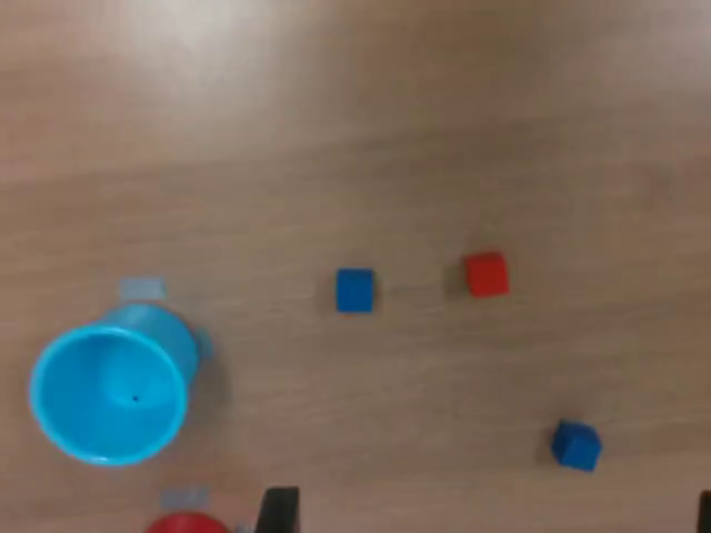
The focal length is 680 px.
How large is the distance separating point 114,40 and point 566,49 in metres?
0.304

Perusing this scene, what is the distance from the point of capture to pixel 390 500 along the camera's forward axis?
1.788 feet

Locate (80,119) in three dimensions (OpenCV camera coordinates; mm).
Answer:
(-189, -103, 474)

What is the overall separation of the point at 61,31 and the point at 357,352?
0.304 meters

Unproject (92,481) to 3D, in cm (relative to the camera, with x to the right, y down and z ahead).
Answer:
(-20.6, 16.8, 54.1)

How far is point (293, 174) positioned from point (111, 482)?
0.284 m

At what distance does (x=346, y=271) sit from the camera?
19.18 inches

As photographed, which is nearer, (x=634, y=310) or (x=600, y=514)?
(x=634, y=310)

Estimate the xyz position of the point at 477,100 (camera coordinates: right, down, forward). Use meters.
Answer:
(0.085, -0.116, 0.471)

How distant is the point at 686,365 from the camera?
51.7 centimetres

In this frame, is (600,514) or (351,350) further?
(600,514)

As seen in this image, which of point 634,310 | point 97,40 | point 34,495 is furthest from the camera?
point 34,495

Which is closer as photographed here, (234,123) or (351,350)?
(234,123)

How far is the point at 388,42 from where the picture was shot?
0.463 m

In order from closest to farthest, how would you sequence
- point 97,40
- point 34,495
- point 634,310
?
point 97,40 < point 634,310 < point 34,495

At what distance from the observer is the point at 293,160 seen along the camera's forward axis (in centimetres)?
48.1

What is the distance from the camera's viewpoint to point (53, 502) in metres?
0.545

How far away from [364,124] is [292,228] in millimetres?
90

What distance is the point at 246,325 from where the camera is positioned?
0.510 meters

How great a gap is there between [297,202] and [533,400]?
23.6 cm

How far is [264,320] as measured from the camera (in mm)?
509

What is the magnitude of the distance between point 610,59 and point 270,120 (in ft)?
0.772

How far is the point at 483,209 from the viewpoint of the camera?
1.604 feet
